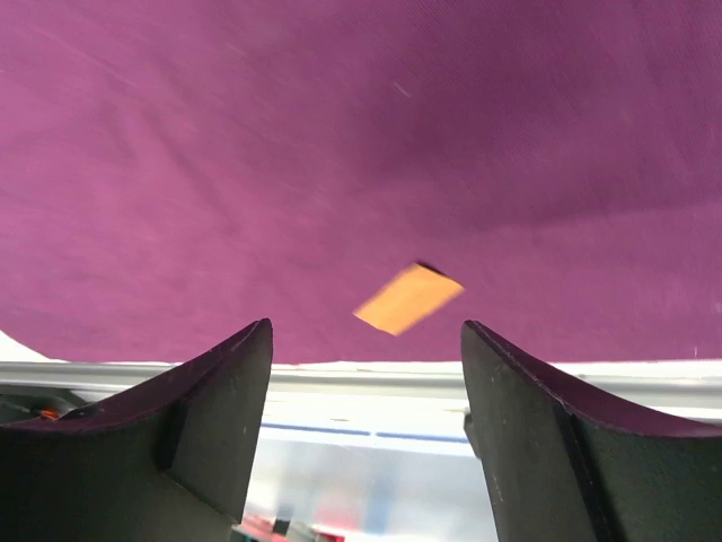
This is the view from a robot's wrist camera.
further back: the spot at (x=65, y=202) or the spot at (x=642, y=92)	the spot at (x=65, y=202)
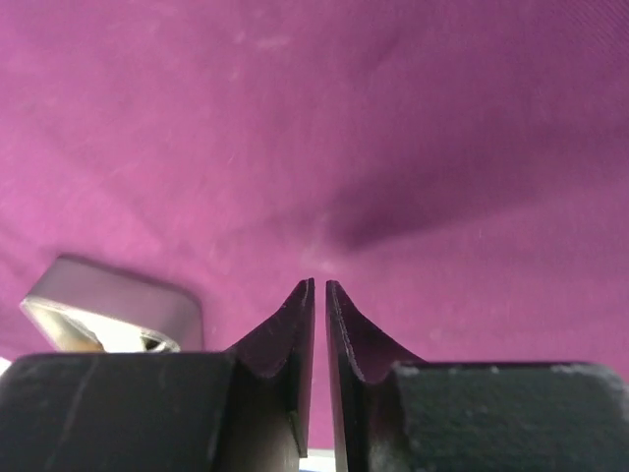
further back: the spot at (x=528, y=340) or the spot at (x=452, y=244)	the spot at (x=528, y=340)
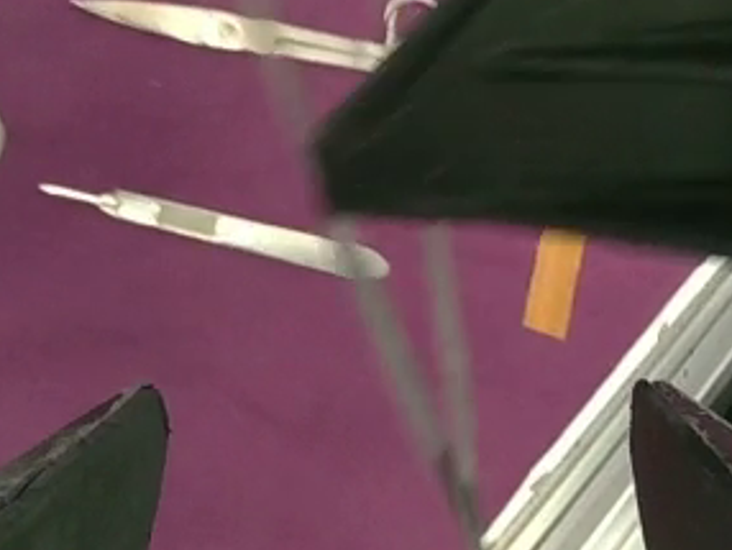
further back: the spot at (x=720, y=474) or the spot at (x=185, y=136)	the spot at (x=185, y=136)
